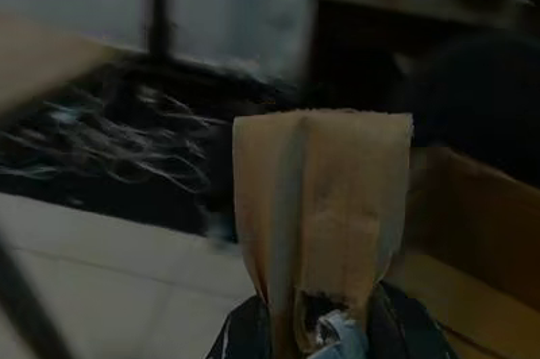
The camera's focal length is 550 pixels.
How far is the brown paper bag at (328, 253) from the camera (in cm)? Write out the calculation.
Actual size ≈ 2.8 cm
Endpoints: (243, 253), (394, 253)
Size in the image = 394 - 243 = 151 px
Distance from the camera = focal length * actual size / size in the image = 550 * 2.8 / 151 = 10.2 cm
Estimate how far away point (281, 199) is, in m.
0.101
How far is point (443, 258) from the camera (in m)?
0.793
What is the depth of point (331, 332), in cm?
9.6
